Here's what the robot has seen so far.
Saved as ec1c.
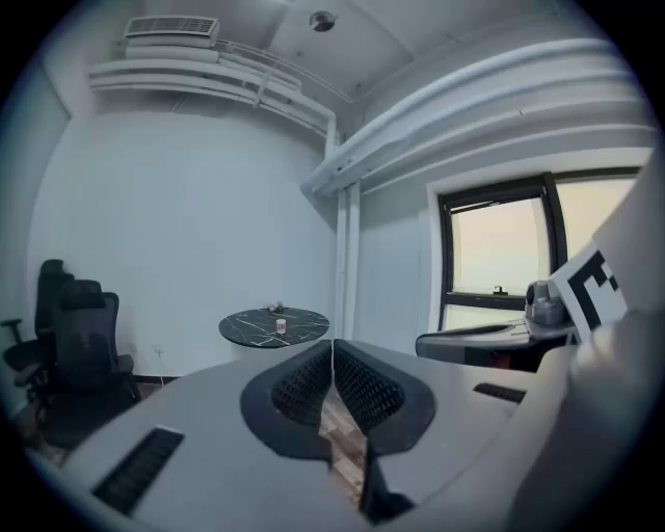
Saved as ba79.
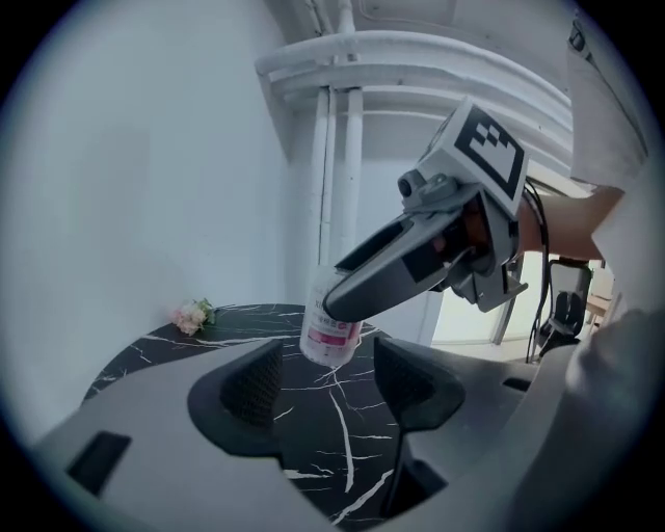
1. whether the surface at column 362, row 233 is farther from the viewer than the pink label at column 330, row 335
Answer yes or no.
Yes
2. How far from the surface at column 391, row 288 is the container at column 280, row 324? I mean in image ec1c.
1.01 m
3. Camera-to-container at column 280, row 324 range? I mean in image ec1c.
0.95 m
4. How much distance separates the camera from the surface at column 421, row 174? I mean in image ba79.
0.12 m
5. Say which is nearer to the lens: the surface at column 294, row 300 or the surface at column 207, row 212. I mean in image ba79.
The surface at column 207, row 212
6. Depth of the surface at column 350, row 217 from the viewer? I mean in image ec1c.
1.53 m
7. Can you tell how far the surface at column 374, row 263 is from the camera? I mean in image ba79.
0.11 m
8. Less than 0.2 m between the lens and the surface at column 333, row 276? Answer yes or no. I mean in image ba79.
Yes
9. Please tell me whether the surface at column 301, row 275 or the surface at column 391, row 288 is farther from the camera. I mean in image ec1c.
The surface at column 301, row 275
